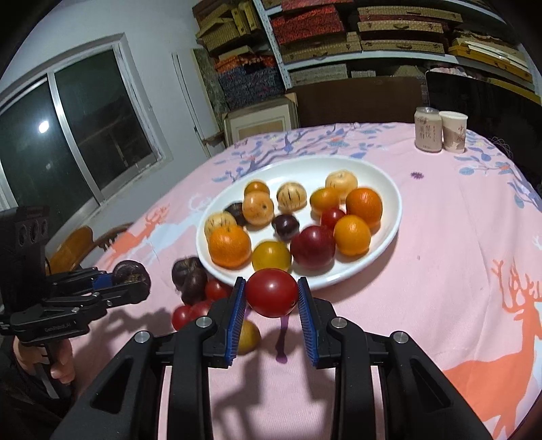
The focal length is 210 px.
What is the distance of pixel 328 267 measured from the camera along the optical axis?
0.19 m

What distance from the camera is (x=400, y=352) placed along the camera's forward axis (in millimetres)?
56

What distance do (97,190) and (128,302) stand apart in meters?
1.29

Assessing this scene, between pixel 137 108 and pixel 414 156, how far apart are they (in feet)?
5.20

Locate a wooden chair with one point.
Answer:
(73, 247)

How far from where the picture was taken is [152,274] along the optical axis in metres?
0.27

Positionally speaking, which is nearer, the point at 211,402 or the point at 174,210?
the point at 211,402

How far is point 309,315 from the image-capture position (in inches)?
3.37

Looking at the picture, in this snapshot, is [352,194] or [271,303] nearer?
[271,303]

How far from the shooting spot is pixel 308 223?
0.833 ft

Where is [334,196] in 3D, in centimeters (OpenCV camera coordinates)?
(7.1, -3.9, 23.0)

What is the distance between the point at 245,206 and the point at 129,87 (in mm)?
1520

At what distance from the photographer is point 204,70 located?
128.0 cm

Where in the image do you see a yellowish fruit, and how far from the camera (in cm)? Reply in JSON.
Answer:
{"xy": [249, 337], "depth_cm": 15.1}

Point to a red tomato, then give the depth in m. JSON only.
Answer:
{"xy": [272, 297], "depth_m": 0.106}

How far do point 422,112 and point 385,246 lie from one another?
1.168 ft

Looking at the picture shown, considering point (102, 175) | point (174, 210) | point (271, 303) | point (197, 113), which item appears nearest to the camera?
point (271, 303)

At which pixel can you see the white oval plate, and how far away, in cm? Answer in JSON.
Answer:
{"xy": [390, 234], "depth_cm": 16.3}

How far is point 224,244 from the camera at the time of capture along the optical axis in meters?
0.21

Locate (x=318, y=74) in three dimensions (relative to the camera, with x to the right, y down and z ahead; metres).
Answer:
(0.304, -1.022, 1.063)

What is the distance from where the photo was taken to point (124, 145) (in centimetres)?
108.1
